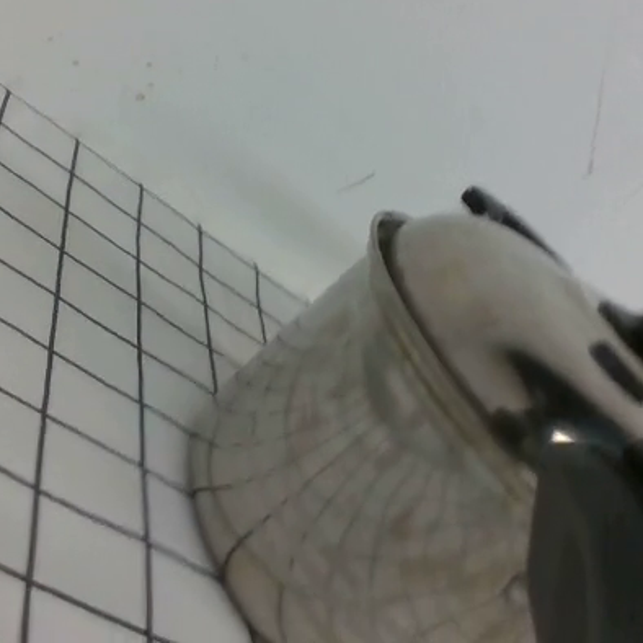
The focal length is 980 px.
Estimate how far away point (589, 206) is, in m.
0.69
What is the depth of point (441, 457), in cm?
34.6
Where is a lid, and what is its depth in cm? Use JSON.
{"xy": [549, 358], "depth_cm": 35.6}
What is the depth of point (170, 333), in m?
0.52
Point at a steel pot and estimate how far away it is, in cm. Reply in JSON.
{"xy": [363, 480], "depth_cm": 36.9}
